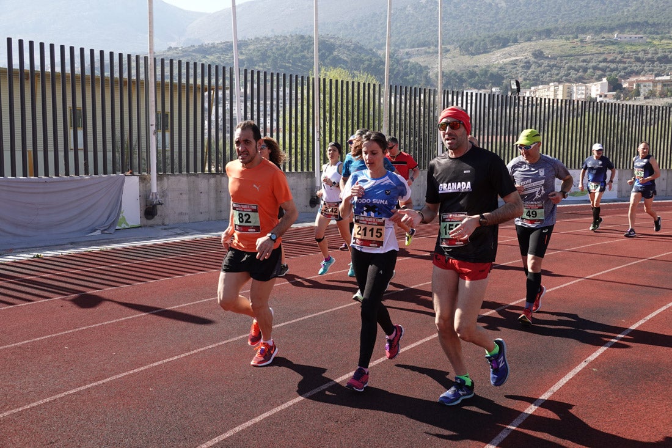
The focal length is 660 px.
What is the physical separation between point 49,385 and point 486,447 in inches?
139

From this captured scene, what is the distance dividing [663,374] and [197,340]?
4.40m

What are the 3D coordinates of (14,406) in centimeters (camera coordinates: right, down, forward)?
(-242, 137, 493)

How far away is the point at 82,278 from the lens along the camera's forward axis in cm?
1023

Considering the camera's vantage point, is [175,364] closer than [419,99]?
Yes

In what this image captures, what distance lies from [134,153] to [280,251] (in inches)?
482

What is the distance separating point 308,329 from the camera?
712 centimetres

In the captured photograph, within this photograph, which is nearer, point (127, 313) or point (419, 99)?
point (127, 313)

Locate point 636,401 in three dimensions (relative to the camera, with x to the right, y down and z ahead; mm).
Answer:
(2334, 1379, 5086)

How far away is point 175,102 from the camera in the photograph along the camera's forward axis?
710 inches

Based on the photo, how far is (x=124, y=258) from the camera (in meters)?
12.2

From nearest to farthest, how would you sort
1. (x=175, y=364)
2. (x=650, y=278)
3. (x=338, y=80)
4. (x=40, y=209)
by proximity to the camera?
(x=175, y=364) < (x=650, y=278) < (x=40, y=209) < (x=338, y=80)

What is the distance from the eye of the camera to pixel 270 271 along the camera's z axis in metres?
5.66

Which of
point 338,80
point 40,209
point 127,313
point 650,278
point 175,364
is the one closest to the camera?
point 175,364

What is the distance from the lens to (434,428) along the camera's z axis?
4574 millimetres

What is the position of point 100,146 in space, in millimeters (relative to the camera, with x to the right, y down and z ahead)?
(-5999, -1976, 16703)

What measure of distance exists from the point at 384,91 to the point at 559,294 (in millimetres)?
15579

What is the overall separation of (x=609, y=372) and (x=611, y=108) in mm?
30488

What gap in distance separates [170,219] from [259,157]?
1224 centimetres

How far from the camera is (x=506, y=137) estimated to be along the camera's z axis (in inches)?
1138

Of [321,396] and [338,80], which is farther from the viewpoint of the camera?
[338,80]

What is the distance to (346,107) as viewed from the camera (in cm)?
2286

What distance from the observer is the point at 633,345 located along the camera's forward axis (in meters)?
6.62
